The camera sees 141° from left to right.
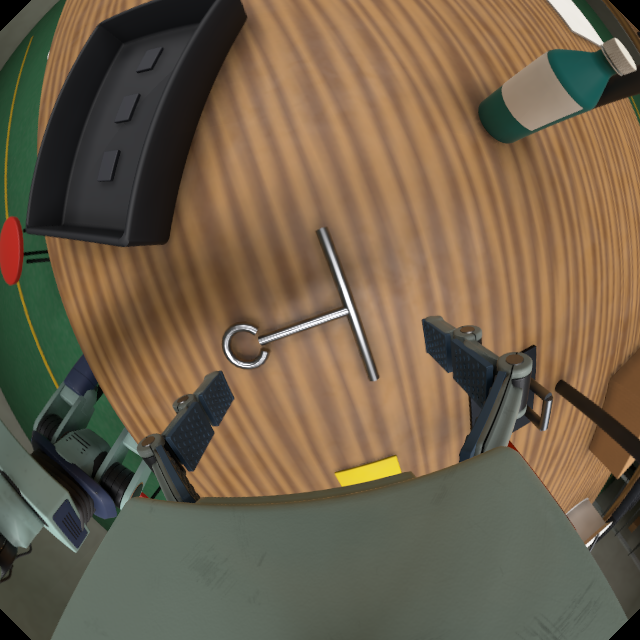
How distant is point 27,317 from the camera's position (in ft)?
3.673

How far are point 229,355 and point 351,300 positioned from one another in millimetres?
153

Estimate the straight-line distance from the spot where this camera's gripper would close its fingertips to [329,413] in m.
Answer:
0.184

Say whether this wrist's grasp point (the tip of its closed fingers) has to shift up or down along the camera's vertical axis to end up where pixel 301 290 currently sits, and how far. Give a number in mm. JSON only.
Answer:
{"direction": "up", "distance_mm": 60}

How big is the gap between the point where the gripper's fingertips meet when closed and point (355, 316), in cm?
11.5

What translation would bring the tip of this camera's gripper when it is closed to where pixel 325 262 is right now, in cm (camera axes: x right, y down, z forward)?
(0.4, -9.0, 10.6)

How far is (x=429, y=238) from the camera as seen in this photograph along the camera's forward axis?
263 millimetres

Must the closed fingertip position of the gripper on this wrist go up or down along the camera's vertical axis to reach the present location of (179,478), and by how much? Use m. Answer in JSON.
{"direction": "down", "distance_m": 0.030}

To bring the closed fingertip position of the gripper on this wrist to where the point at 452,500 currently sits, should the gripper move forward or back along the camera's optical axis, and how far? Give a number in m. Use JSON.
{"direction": "back", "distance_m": 0.137}

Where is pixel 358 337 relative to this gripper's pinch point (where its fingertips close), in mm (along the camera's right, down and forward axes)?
(40, -9, 111)

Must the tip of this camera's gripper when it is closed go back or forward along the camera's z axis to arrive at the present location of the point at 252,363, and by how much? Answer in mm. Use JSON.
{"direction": "forward", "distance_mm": 123}

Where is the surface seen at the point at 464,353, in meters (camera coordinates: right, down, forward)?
(0.067, 0.015, 0.107)

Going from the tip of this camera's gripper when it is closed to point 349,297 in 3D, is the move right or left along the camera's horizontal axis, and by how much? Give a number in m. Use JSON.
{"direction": "right", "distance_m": 0.029}

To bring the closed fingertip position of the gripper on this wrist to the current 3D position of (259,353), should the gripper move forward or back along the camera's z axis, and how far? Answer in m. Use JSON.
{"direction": "forward", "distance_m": 0.123}

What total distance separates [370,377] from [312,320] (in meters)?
0.096

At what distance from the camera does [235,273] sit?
0.278 metres

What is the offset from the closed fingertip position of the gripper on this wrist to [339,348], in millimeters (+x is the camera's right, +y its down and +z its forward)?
(21, 5, 132)

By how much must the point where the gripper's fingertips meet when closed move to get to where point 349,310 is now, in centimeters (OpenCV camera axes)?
(2.9, -3.8, 10.3)

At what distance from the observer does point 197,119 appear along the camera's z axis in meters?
0.217

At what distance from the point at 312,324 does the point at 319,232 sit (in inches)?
3.79
